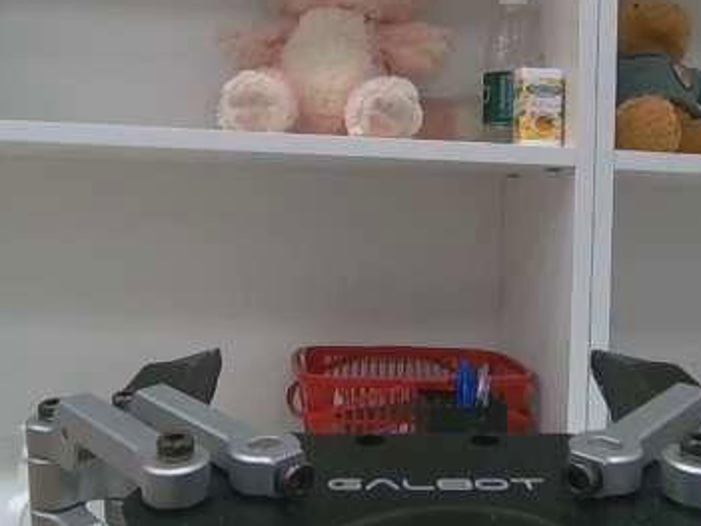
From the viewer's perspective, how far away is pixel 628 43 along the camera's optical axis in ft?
2.851

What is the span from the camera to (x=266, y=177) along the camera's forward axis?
3.046ft

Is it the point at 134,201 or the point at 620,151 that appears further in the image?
the point at 134,201

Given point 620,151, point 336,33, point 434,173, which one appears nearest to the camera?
point 620,151

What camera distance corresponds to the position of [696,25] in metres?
0.965

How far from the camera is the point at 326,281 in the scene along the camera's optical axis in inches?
37.18

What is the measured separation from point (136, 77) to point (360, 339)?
40.7 cm

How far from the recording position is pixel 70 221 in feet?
2.990

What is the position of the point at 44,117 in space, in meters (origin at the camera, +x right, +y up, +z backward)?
(-0.354, 0.170, -0.901)

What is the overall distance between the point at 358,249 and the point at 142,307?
261mm

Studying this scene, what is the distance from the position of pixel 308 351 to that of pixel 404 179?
0.234m

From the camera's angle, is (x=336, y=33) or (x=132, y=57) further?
(x=132, y=57)

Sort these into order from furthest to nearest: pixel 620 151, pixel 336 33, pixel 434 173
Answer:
pixel 434 173 > pixel 336 33 > pixel 620 151

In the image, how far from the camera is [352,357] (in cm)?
94.2

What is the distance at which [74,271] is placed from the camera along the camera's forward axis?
91.6 centimetres

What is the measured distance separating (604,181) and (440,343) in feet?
1.050

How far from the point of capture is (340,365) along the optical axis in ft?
3.088

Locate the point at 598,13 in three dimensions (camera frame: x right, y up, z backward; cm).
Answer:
(23.4, 23.6, -71.4)

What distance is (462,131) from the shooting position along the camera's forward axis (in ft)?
2.874

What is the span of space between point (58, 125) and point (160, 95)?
24.7 cm

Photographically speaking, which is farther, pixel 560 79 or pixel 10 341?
pixel 10 341

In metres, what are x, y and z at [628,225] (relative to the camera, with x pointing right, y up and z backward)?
(0.351, 0.048, -0.979)

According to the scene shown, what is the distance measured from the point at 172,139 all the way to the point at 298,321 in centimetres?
32.7
